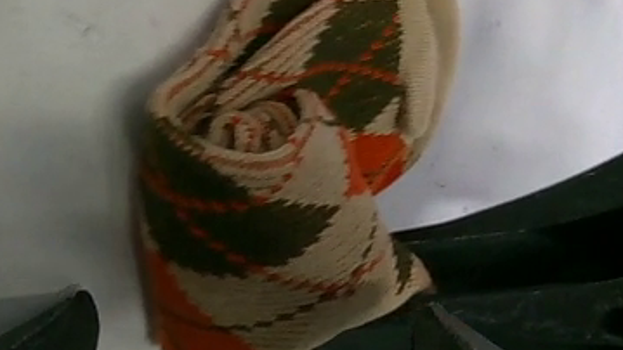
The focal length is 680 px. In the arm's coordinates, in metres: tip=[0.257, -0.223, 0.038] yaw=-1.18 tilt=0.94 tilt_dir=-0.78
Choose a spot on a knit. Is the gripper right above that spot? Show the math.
Knit: pixel (302, 110)
Where the gripper would land: (238, 308)
Gap right in the image ≈ 0.021 m
Gap up in the image ≈ 0.041 m
Image right, in the arm's axes = (cos(yaw), sin(yaw)) = (cos(-1.18), sin(-1.18)) = (0.381, -0.925)
Image up, in the arm's axes = (-sin(yaw), cos(yaw)) = (0.925, 0.381)
Move = gap right * image right + gap up * image up = 0.021 * (0.381, -0.925) + 0.041 * (0.925, 0.381) = (0.046, -0.004) m
Goal = tip + move = (0.257, -0.223) + (0.046, -0.004) = (0.303, -0.227) m
Distance to move = sqrt(0.046^2 + (-0.004)^2) = 0.046 m
Lined up (within 0.02 m)? 0.046 >= 0.02, so no
